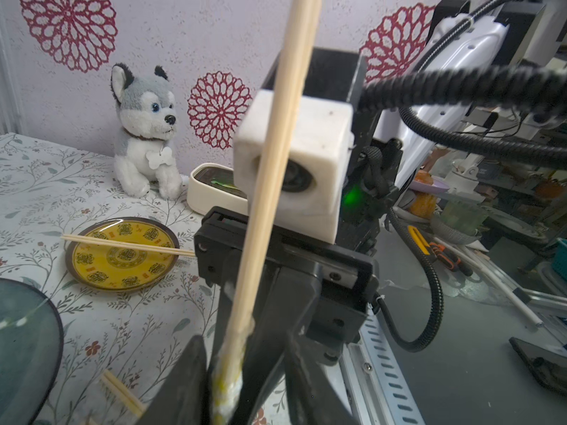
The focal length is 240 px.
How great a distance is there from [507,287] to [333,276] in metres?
0.709

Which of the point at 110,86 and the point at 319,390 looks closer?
the point at 319,390

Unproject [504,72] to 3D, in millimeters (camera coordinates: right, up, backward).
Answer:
(52, 31, -64)

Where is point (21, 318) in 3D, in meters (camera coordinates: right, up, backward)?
(-0.265, -0.102, -0.207)

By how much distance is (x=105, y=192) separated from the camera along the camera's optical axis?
0.449 meters

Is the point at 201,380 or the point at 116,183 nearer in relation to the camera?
the point at 201,380

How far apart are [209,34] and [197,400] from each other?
24.33 inches

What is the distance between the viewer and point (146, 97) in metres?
0.389

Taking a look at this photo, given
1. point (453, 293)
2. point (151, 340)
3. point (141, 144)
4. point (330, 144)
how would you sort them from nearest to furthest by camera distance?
1. point (330, 144)
2. point (151, 340)
3. point (141, 144)
4. point (453, 293)

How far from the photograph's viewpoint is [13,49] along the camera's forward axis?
18.66 inches

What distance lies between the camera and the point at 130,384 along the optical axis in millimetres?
216

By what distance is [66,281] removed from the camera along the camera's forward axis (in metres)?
0.276

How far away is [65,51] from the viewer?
0.488m

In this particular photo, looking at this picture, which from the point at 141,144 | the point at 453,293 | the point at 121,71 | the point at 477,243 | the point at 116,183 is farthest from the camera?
the point at 477,243

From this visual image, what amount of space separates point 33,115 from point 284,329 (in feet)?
2.781

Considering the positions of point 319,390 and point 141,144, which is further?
point 141,144

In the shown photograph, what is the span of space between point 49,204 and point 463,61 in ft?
2.052

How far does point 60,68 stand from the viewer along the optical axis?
0.503m

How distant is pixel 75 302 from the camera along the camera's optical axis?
0.261 m

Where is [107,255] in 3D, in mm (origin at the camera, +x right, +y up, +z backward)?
(-265, -61, -326)

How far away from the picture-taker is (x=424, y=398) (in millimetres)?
328

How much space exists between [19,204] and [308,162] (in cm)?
54.3

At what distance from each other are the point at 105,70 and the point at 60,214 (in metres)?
0.359
